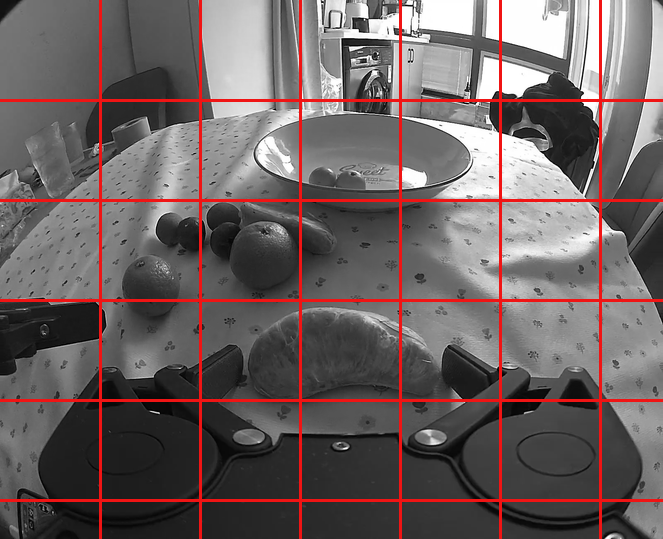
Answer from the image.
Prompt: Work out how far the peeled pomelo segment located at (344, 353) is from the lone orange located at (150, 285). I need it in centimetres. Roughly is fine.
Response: Approximately 12 centimeters

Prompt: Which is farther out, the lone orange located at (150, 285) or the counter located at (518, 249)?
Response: The counter

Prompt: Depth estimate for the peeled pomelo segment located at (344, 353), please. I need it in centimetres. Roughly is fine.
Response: Approximately 14 centimeters

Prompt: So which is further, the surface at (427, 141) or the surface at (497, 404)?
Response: The surface at (427, 141)

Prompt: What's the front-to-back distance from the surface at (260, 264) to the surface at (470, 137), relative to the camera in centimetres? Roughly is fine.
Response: Approximately 24 centimeters

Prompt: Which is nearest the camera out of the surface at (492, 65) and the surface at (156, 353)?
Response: The surface at (156, 353)

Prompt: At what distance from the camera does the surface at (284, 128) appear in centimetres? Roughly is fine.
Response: Approximately 32 centimeters

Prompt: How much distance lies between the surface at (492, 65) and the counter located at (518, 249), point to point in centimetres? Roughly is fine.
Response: Approximately 279 centimeters

